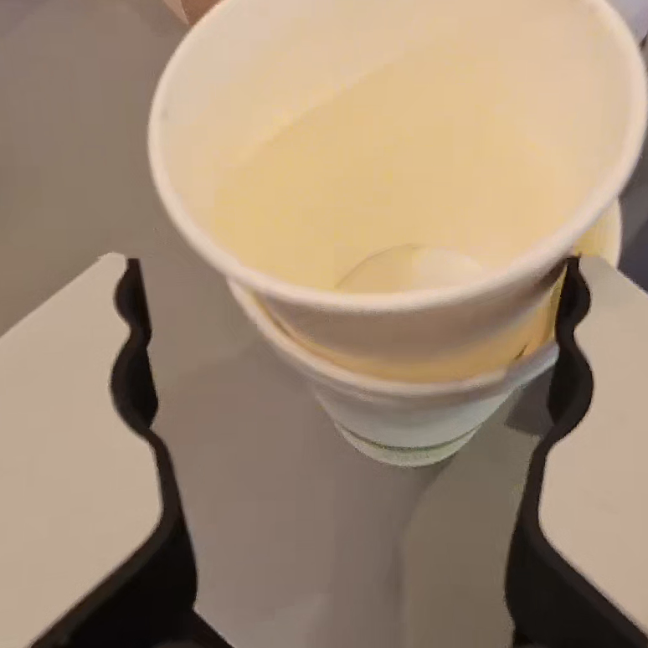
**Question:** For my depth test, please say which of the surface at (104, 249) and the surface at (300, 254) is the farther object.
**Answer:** surface at (104, 249)

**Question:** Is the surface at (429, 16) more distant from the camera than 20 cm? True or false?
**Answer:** false

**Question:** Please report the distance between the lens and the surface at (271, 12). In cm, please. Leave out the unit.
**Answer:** 14.2

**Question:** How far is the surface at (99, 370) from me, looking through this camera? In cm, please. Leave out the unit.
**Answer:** 9.5

